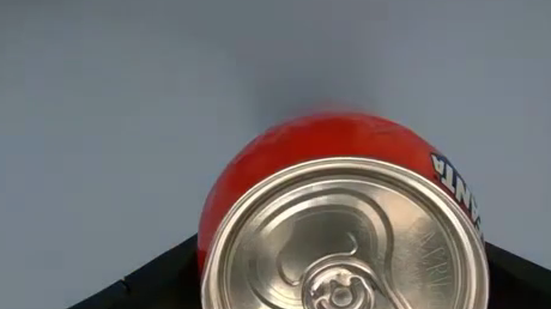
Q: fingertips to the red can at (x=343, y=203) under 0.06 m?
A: Yes.
